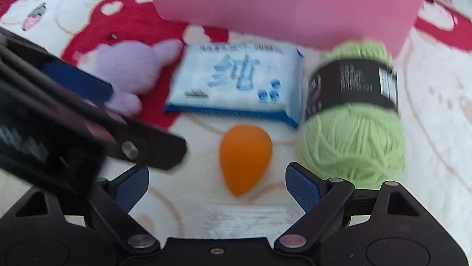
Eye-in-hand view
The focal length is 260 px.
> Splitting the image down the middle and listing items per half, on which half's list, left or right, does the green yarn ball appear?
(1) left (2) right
(2) right
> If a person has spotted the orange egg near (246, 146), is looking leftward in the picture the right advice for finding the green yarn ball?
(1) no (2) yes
(1) no
